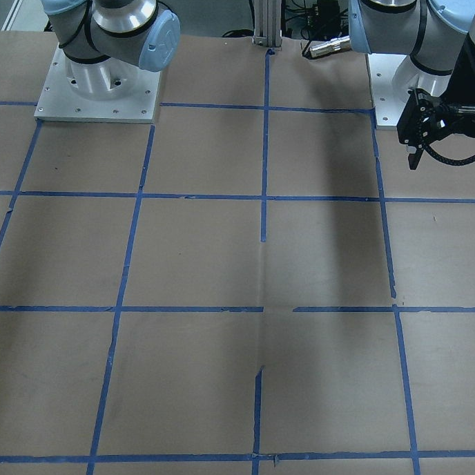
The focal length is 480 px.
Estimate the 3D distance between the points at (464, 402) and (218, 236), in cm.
52.3
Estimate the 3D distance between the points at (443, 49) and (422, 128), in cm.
50.5
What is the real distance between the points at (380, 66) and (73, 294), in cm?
83.9
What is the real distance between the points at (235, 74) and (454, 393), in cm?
83.9
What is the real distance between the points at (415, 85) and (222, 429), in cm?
80.7
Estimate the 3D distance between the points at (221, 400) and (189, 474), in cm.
11.4
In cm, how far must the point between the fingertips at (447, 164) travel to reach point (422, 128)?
6.8
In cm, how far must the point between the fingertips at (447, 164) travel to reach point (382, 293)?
33.9
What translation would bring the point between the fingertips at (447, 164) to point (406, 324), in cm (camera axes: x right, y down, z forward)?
0.5, 24.4, 25.2
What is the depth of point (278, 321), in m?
0.84
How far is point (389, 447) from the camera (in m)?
0.75
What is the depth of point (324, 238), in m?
0.93
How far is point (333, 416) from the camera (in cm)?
76.6
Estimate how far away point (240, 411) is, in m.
0.77
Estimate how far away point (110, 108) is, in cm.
105.0
